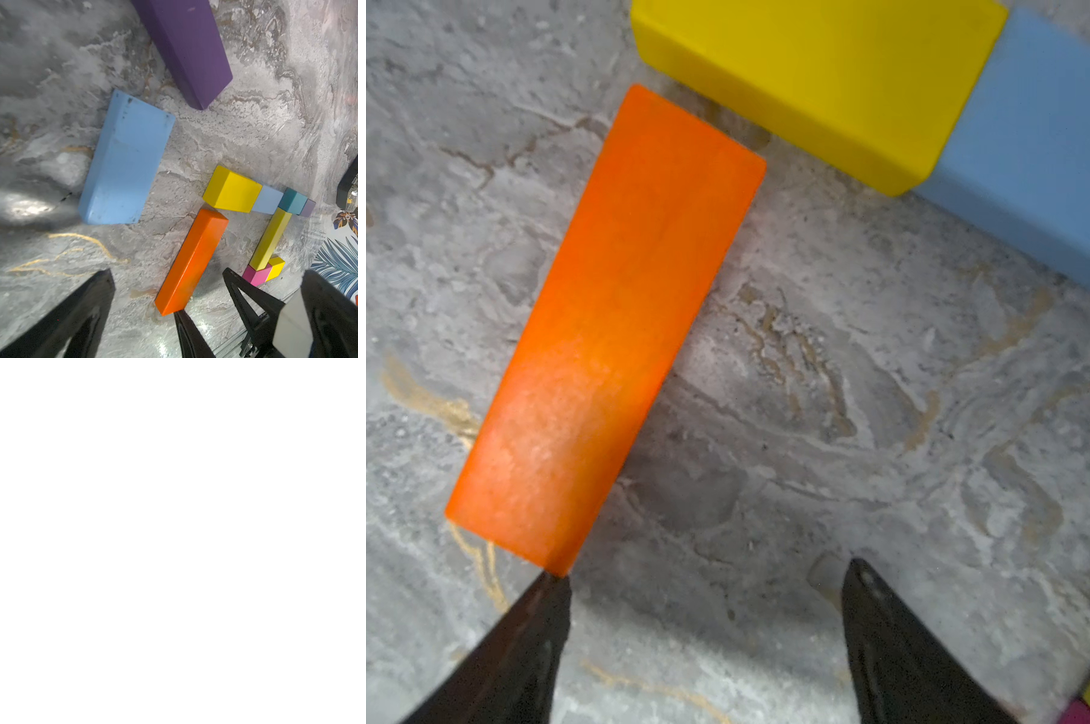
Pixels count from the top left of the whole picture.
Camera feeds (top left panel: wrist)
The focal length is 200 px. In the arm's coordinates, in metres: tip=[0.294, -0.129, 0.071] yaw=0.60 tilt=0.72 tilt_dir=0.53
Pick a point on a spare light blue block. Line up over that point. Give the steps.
Spare light blue block: pixel (123, 161)
Spot straight below the gripper: (147, 214)
Gap right in the picture ≈ -0.011 m
Gap up in the picture ≈ 0.048 m
Picture right, in the arm's axes = (cos(yaw), sin(yaw)) = (cos(0.60), sin(0.60)) = (0.825, 0.565)
Picture up, in the arm's axes = (-sin(yaw), cos(yaw)) = (-0.565, 0.825)
Move = gap right × picture right + gap up × picture up = -0.011 × (0.825, 0.565) + 0.048 × (-0.565, 0.825) = (-0.036, 0.033) m
New position = tip + move = (0.294, -0.129) + (-0.036, 0.033) = (0.258, -0.096) m
Length of the move = √((-0.036)² + 0.033²) = 0.049 m
Lined up before moving (within 0.02 m)? 0.049 ≥ 0.02, so no
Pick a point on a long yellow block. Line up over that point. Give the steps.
Long yellow block: pixel (270, 239)
Spot straight below the gripper: (147, 214)
Gap right in the picture ≈ 0.159 m
Gap up in the picture ≈ -0.124 m
Picture right, in the arm's axes = (cos(yaw), sin(yaw)) = (cos(0.60), sin(0.60)) = (0.825, 0.565)
Picture up, in the arm's axes = (-sin(yaw), cos(yaw)) = (-0.565, 0.825)
Move = gap right × picture right + gap up × picture up = 0.159 × (0.825, 0.565) + (-0.124) × (-0.565, 0.825) = (0.201, -0.012) m
New position = tip + move = (0.294, -0.129) + (0.201, -0.012) = (0.495, -0.141) m
Length of the move = √(0.201² + (-0.012)²) = 0.201 m
Lined up before moving (within 0.02 m)? 0.201 ≥ 0.02, so no
